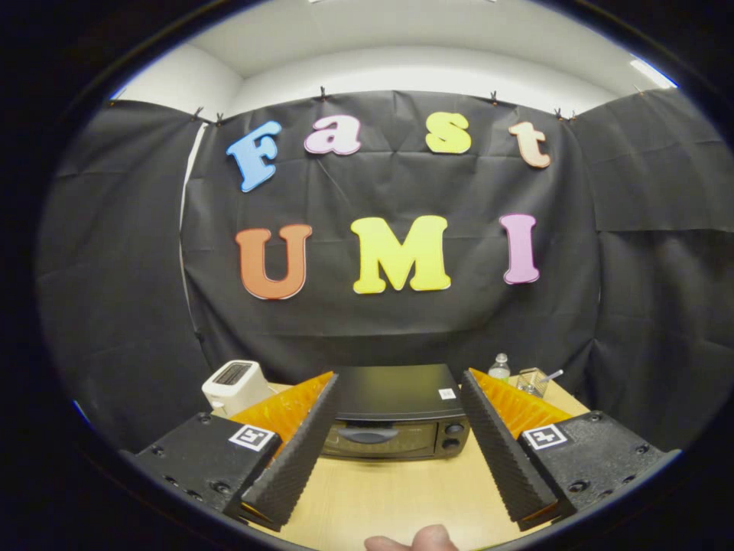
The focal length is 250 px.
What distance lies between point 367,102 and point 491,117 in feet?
1.981

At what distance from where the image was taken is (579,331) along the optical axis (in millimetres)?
777

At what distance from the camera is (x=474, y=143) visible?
88.4cm

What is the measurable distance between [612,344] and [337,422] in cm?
112.2

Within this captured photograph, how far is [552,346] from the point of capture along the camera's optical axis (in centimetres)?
80.6

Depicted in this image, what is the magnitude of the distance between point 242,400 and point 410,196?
3.081 ft

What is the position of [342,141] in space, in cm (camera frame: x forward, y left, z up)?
(90.7, 12.1, 63.7)

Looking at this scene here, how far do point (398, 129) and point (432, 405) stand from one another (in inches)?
44.00

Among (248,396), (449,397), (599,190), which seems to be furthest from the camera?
(599,190)

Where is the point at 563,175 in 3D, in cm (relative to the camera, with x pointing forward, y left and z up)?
(79.7, -87.6, 55.3)

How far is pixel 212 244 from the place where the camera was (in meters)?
0.914

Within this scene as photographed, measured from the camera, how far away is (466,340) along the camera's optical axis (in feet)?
2.778

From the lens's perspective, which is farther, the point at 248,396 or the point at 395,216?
the point at 395,216

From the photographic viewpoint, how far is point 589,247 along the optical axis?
0.776 metres

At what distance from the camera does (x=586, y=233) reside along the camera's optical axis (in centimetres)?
78.1

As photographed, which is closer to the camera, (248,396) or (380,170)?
(248,396)

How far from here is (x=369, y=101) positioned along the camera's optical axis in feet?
2.968

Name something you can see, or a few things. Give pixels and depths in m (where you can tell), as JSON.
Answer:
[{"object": "handle", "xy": [368, 434], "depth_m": 0.340}, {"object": "worktop", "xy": [396, 498]}, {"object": "oven", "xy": [396, 417], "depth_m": 0.371}]
